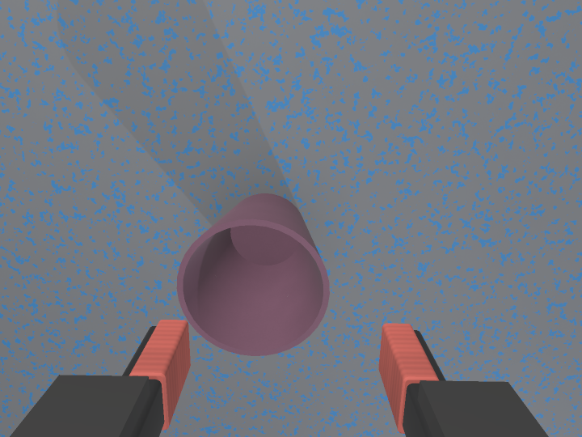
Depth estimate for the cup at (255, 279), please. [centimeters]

around 28.2cm

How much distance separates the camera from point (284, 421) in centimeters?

around 34.5cm

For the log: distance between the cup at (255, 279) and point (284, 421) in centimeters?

around 13.6cm

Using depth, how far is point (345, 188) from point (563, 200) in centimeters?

around 13.9cm

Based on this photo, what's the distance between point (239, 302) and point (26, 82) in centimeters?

around 18.4cm

